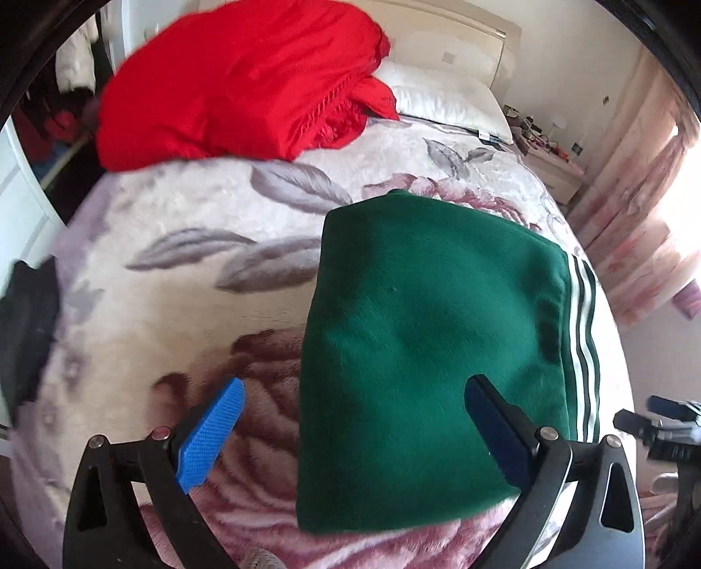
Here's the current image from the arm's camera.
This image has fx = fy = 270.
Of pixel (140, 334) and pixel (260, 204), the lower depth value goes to pixel (140, 334).
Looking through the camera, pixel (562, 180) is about 106 cm away.
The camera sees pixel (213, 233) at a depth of 43 cm.
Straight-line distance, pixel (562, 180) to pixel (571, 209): 20 cm.
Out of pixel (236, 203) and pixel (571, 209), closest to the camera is pixel (236, 203).
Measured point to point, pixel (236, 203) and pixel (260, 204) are 5 cm apart.
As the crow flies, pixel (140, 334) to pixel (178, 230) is 21 cm.
